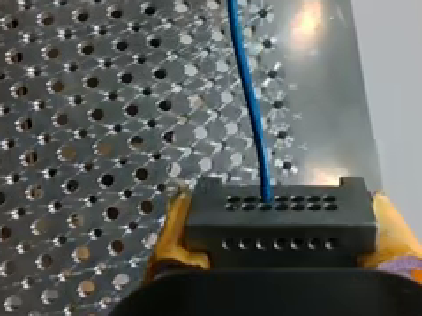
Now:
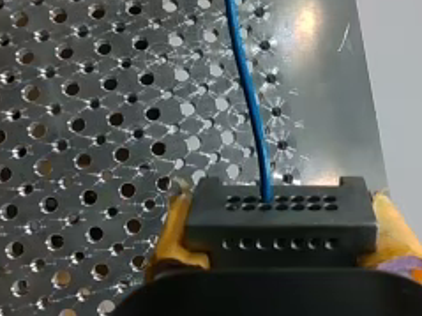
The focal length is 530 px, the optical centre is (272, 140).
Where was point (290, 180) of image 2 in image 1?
[289, 168]
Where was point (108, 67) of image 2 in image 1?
[124, 62]
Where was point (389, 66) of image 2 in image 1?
[383, 65]
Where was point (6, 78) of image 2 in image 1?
[32, 71]
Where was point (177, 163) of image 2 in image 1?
[186, 150]
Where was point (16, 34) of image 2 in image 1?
[43, 31]
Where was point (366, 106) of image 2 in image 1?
[361, 101]
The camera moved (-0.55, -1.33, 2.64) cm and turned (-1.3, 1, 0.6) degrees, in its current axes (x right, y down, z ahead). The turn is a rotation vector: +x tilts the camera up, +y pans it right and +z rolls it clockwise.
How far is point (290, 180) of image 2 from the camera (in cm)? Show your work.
Match in image 1: (289, 168)
Lens distortion: small
Without the rotation = (289, 168) rotated by (1.3, -1, -0.6) degrees = (280, 156)
Disparity in y = 156 - 180 = -24 px
Pixels from centre = 156 - 140 = 16 px
Depth = (focal length * move down - pixels from centre * move ahead) / disparity = (530 * (-1.33) - 16 * 2.64) / (-24) = (-704.9 - 42.24) / (-24) = -747.14 / (-24) = 31.1 cm
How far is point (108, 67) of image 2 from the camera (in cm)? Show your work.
Match in image 1: (124, 62)
Lens distortion: small
Without the rotation = (124, 62) rotated by (1.3, -1, -0.6) degrees = (113, 51)
Disparity in y = 51 - 67 = -16 px
Pixels from centre = 51 - 140 = -89 px
Depth = (focal length * move down - pixels from centre * move ahead) / disparity = (530 * (-1.33) - (-89) * 2.64) / (-16) = (-704.9 - (-234.96)) / (-16) = -469.94 / (-16) = 29.4 cm
